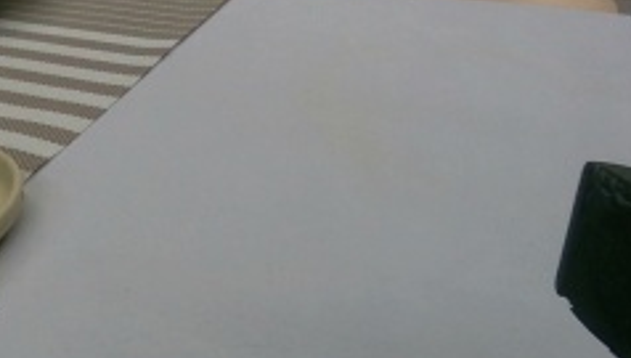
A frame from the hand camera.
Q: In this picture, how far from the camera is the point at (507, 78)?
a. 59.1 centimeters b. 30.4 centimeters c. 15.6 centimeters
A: b.
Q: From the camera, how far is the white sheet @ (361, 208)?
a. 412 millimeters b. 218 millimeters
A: b.
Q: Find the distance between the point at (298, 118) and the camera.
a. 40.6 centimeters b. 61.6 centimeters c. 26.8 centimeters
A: c.
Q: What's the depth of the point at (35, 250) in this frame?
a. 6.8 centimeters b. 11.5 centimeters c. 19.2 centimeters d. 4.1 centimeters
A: c.
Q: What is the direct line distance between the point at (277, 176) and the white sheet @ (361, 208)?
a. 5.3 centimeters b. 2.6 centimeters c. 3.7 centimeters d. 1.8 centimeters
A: c.
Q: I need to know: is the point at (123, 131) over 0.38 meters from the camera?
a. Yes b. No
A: b.
